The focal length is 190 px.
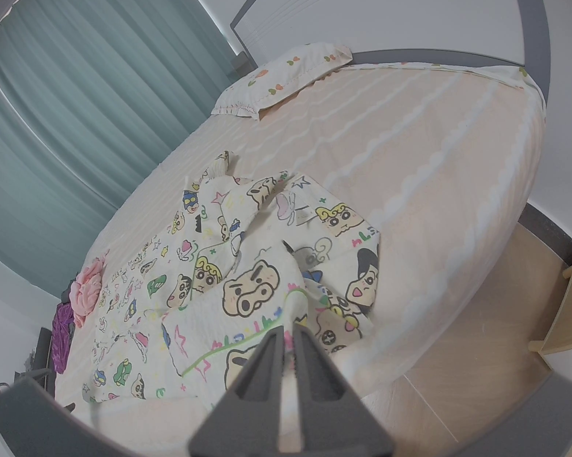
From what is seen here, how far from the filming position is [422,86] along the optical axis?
25.0 centimetres

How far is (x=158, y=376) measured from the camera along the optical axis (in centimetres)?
15.5

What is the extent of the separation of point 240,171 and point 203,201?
0.355 feet

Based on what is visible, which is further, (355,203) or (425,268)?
(355,203)

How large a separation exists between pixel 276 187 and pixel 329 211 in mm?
81

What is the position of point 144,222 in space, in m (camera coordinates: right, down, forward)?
(-0.453, -0.020, 0.516)

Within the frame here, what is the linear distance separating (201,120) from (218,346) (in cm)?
173.4

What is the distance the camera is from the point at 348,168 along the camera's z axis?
0.720ft

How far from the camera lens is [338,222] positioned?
174 mm

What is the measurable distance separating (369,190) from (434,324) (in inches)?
5.46

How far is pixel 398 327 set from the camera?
0.387 ft

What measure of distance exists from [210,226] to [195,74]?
1.618m

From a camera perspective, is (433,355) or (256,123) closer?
(433,355)

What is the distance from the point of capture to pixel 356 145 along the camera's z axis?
0.782 ft

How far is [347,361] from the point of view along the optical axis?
0.392ft

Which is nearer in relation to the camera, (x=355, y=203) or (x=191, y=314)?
(x=191, y=314)

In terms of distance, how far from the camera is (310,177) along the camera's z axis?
0.240 m

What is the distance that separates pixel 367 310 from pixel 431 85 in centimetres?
40.1

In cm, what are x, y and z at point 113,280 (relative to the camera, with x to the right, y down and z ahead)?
(-46.4, 13.9, 38.7)

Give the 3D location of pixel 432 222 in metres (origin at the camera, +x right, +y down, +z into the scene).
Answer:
(0.128, -0.006, 0.141)

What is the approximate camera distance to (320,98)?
0.400 m

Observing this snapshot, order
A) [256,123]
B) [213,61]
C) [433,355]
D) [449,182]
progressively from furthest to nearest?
[213,61] → [256,123] → [449,182] → [433,355]

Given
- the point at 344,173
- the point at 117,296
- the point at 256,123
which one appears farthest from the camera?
the point at 256,123
